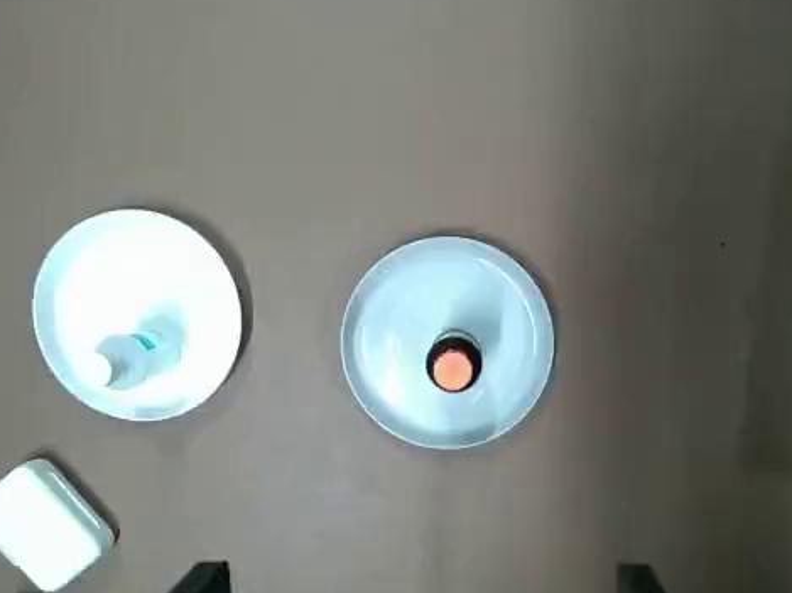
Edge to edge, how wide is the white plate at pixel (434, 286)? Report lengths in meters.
0.184

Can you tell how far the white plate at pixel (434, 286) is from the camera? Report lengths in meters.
0.574

